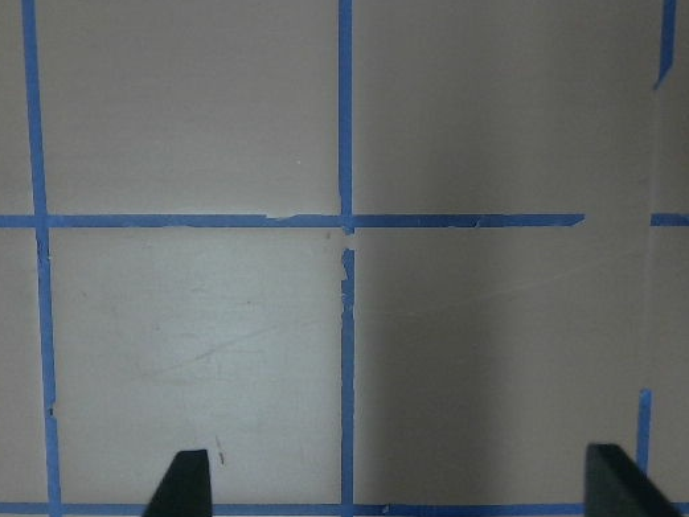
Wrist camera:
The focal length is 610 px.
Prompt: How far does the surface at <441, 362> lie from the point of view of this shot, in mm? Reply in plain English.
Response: Around 496mm.

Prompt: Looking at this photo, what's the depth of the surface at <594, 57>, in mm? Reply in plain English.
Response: That's 462mm.

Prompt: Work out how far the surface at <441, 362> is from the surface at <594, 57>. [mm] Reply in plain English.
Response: Estimated: 265mm.

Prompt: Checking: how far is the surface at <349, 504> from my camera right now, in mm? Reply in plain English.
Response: 512mm or so.

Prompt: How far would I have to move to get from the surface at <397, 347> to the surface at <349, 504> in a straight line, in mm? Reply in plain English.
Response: Roughly 139mm.

